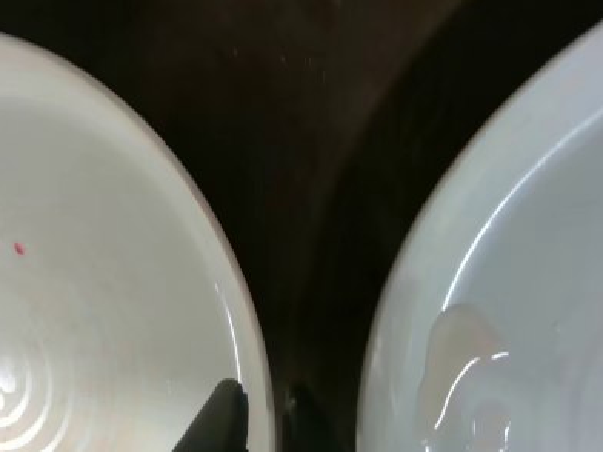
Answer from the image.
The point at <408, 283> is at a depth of 109 mm.
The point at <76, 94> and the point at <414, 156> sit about 89 mm from each other.
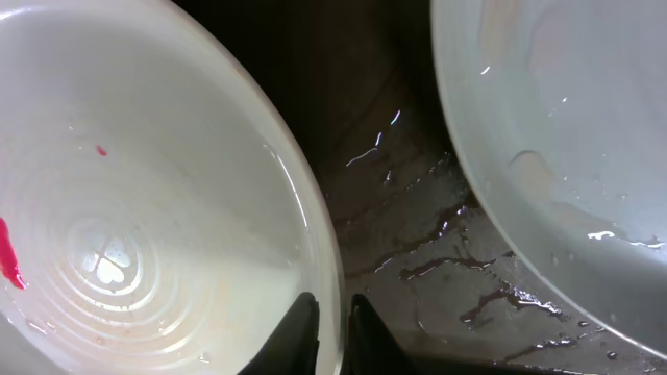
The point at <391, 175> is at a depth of 105 mm.
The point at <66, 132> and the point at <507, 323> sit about 166 mm from each other.
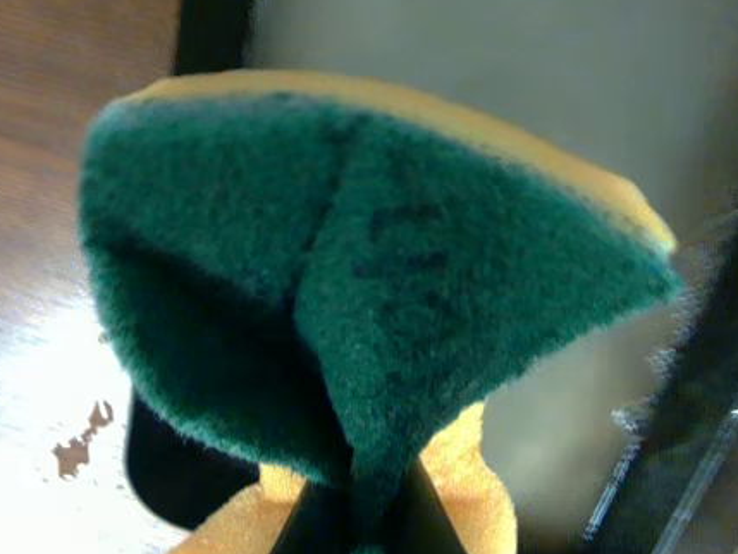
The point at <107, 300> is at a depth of 77 mm.
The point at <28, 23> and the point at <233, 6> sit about 92 mm from each other.
